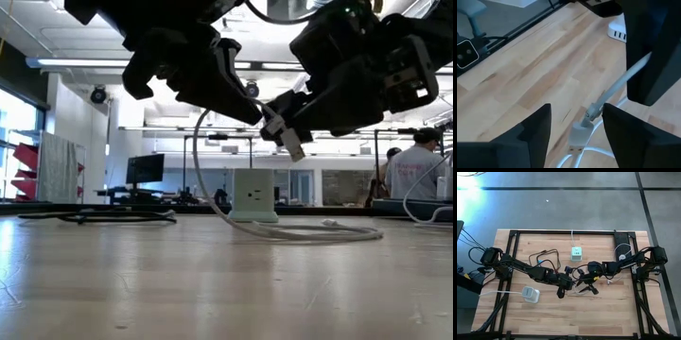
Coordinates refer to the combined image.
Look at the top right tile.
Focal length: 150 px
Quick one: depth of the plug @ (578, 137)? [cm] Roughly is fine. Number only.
10
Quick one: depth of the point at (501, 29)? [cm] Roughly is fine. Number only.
194
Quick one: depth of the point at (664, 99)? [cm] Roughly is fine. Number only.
22
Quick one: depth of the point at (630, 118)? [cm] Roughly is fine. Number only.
8
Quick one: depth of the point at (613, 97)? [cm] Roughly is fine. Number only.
23
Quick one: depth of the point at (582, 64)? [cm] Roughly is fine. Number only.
28
